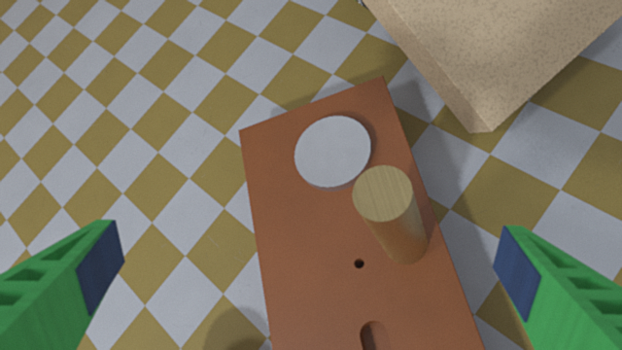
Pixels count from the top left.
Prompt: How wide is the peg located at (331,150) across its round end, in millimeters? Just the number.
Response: 40

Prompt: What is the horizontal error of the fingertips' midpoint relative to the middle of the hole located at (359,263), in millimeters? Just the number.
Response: 19

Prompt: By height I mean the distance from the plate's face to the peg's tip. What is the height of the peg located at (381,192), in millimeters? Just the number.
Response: 65

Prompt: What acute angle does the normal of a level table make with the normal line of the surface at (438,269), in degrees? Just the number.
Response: 0

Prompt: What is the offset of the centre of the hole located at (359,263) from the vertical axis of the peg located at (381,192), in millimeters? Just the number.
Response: 23

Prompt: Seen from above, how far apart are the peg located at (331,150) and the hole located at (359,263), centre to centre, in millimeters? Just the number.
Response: 58

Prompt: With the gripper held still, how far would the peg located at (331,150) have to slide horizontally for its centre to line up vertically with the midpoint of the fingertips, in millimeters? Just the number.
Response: 76

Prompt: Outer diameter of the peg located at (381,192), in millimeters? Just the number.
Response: 19

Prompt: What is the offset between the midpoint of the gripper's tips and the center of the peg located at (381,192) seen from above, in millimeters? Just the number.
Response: 28

